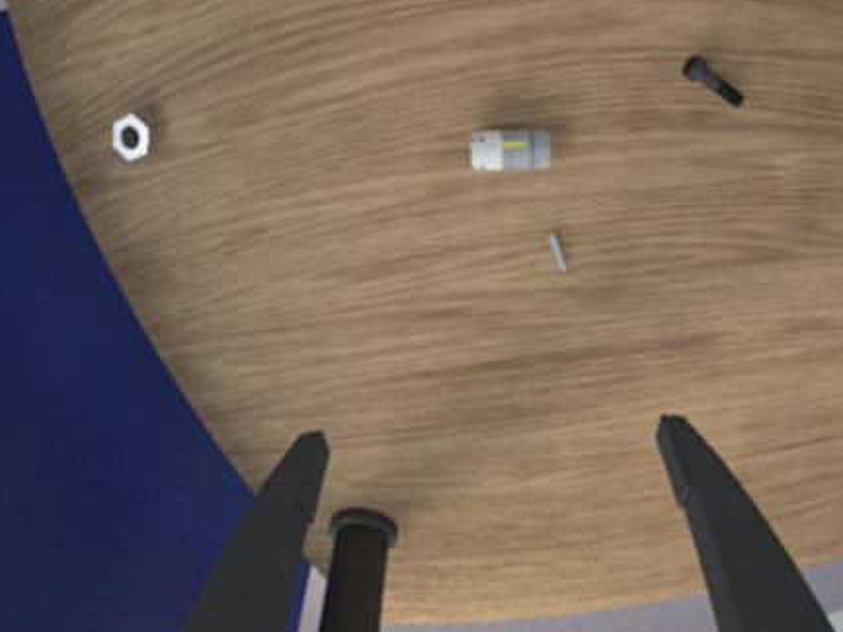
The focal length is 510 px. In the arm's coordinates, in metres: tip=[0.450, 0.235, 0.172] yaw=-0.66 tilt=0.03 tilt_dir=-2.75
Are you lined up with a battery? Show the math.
Battery: at (510, 149)
Where the gripper would land: (483, 159)
Offset right in the picture ≈ 0.017 m
Offset up in the picture ≈ 0.006 m
Picture right, in the arm's axes = (cos(yaw), sin(yaw)) = (cos(-0.66), sin(-0.66)) = (0.790, -0.613)
Picture up, in the arm's axes = (-sin(yaw), cos(yaw)) = (0.613, 0.790)
Move = offset right × picture right + offset up × picture up = 0.017 × (0.790, -0.613) + 0.006 × (0.613, 0.790) = (0.017, -0.006) m
New position = tip + move = (0.450, 0.235) + (0.017, -0.006) = (0.467, 0.229) m
Distance to move = √(0.017² + (-0.006)²) = 0.018 m
Lined up (within 0.02 m)? 0.018 < 0.02, so yes
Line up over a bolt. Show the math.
Bolt: at (711, 80)
Where the gripper would land: (483, 159)
Offset right in the picture ≈ 0.152 m
Offset up in the picture ≈ 0.054 m
Picture right, in the arm's axes = (cos(yaw), sin(yaw)) = (cos(-0.66), sin(-0.66)) = (0.790, -0.613)
Picture up, in the arm's axes = (-sin(yaw), cos(yaw)) = (0.613, 0.790)
Move = offset right × picture right + offset up × picture up = 0.152 × (0.790, -0.613) + 0.054 × (0.613, 0.790) = (0.153, -0.051) m
New position = tip + move = (0.450, 0.235) + (0.153, -0.051) = (0.603, 0.184) m
Distance to move = √(0.153² + (-0.051)²) = 0.161 m
Lined up already (within 0.02 m)? 0.161 ≥ 0.02, so no
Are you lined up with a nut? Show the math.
Nut: at (127, 137)
Where the gripper would land: (483, 159)
Offset right in the picture ≈ -0.266 m
Offset up in the picture ≈ 0.053 m
Picture right, in the arm's axes = (cos(yaw), sin(yaw)) = (cos(-0.66), sin(-0.66)) = (0.790, -0.613)
Picture up, in the arm's axes = (-sin(yaw), cos(yaw)) = (0.613, 0.790)
Move = offset right × picture right + offset up × picture up = -0.266 × (0.790, -0.613) + 0.053 × (0.613, 0.790) = (-0.178, 0.205) m
New position = tip + move = (0.450, 0.235) + (-0.178, 0.205) = (0.272, 0.440) m
Distance to move = √((-0.178)² + 0.205²) = 0.271 m
Lined up (within 0.02 m)? 0.271 ≥ 0.02, so no
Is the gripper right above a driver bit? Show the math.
Driver bit: at (557, 250)
Where the gripper would land: (483, 159)
Offset right in the picture ≈ 0.051 m
Offset up in the picture ≈ -0.078 m
Picture right, in the arm's axes = (cos(yaw), sin(yaw)) = (cos(-0.66), sin(-0.66)) = (0.790, -0.613)
Picture up, in the arm's axes = (-sin(yaw), cos(yaw)) = (0.613, 0.790)
Move = offset right × picture right + offset up × picture up = 0.051 × (0.790, -0.613) + (-0.078) × (0.613, 0.790) = (-0.008, -0.093) m
New position = tip + move = (0.450, 0.235) + (-0.008, -0.093) = (0.442, 0.142) m
Distance to move = √((-0.008)² + (-0.093)²) = 0.093 m
Lined up (within 0.02 m)? 0.093 ≥ 0.02, so no
